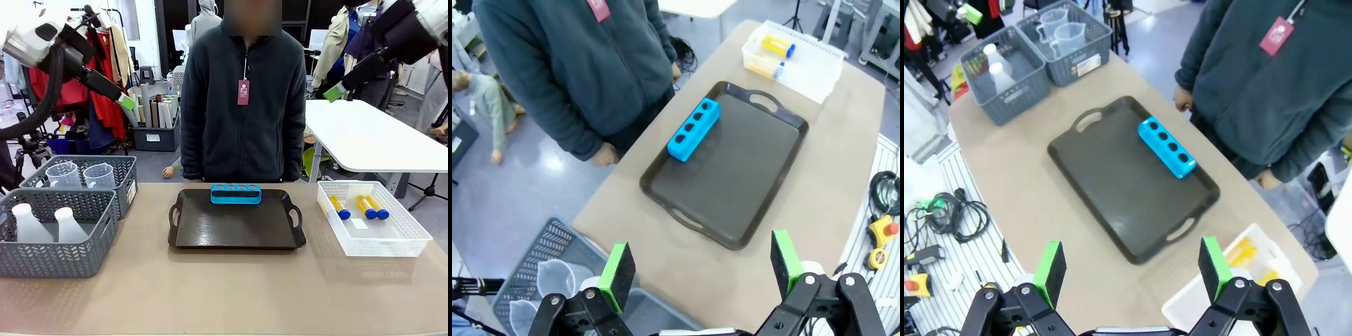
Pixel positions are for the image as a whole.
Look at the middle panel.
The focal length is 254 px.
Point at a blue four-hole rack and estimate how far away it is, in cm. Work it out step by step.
Position in the image: (694, 129)
Endpoints: (673, 157), (715, 100)
Size in pixels = sqrt((715 - 673)^2 + (157 - 100)^2) = 71 px
Physical size ≈ 18.0 cm
Distance = focal length * physical size / size in pixels = 254 * 18.0 / 71 = 64.4 cm
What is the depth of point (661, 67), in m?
0.674
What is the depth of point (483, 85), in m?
1.524
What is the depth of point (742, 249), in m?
0.532
